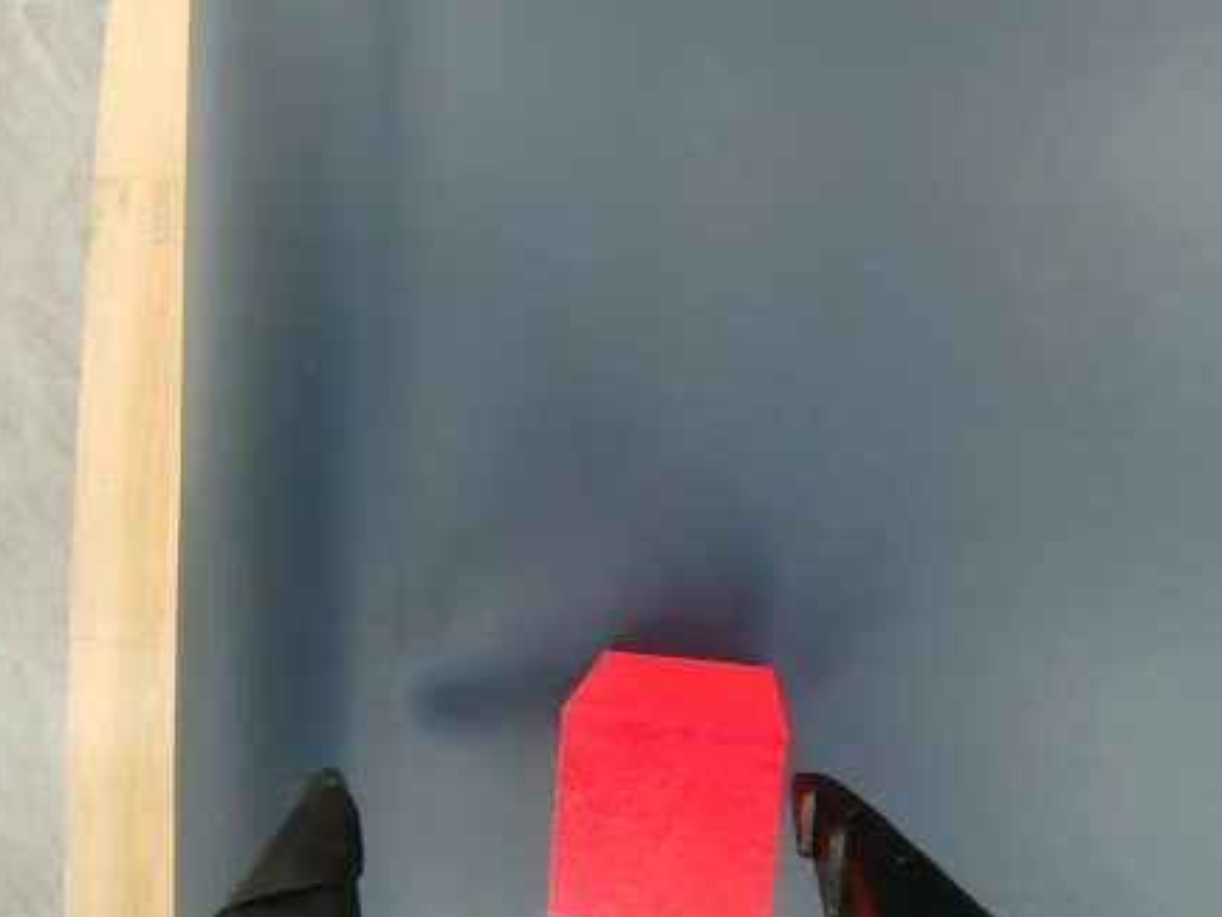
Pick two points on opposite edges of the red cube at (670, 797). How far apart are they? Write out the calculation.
Physical size ≈ 3.6 cm
Edges: (557, 787), (779, 808)
Size in pixels = √((779 − 557)² + (808 − 787)²) = 223 px
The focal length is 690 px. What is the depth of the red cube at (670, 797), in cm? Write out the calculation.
Distance from the camera = focal length × physical size / size in pixels = 690 × 3.6 / 223 = 11.1 cm
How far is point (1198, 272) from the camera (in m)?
0.143
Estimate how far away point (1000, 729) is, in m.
0.153
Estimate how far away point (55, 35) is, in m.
0.144
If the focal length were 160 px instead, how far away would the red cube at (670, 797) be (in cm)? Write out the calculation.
Distance from the camera = focal length × physical size / size in pixels = 160 × 3.6 / 223 = 2.6 cm
